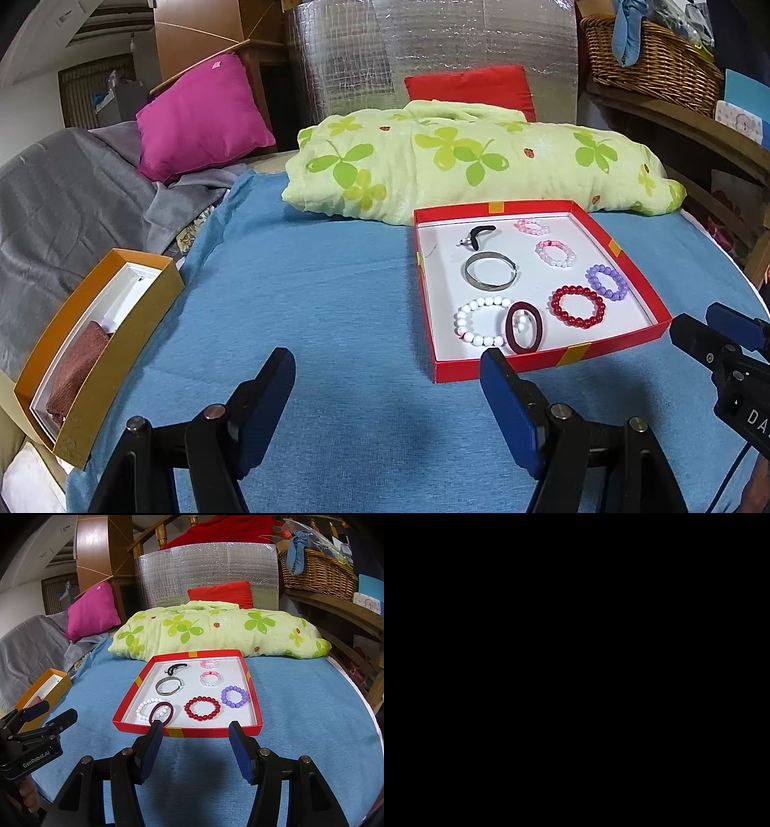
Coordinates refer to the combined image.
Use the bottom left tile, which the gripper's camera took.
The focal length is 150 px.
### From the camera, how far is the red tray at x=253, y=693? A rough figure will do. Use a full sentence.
The camera sees the red tray at x=253, y=693 at a depth of 27cm.

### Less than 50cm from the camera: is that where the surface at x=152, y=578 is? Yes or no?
No

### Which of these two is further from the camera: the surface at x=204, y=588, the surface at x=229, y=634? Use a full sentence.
Of the two, the surface at x=204, y=588 and the surface at x=229, y=634, the farther is the surface at x=204, y=588.

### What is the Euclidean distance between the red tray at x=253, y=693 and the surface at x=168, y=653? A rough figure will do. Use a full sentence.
The direct distance between the red tray at x=253, y=693 and the surface at x=168, y=653 works out to 28cm.

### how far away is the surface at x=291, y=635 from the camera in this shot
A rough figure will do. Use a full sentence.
The surface at x=291, y=635 has a depth from the camera of 37cm.

